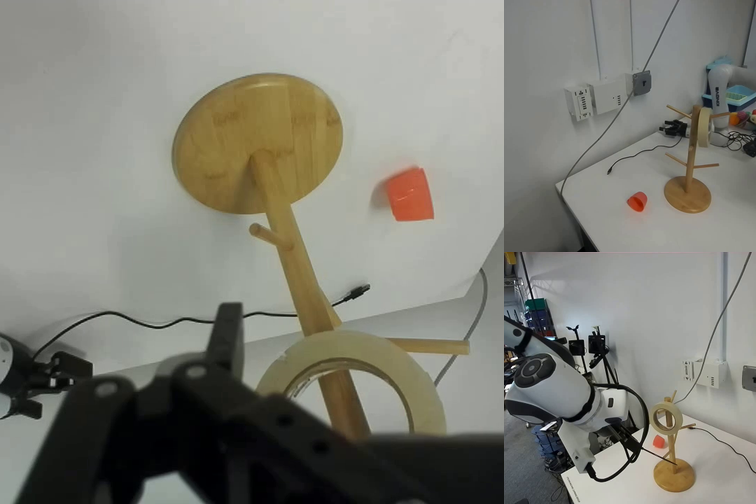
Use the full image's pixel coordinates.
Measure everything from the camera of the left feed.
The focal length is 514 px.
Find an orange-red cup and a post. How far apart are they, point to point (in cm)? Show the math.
Orange-red cup: at (410, 194), depth ≈ 56.0 cm
Post: at (300, 269), depth ≈ 40.0 cm
Difference across the image ≈ 14.8 cm
Depth difference = 56.0 - 40.0 = 16.0 cm
Distance = √(difference across the image² + depth difference²) = √(14.8² + 16.0²) = 21.8 cm
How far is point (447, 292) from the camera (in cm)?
84.7
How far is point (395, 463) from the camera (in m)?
0.09
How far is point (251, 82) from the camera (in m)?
0.43
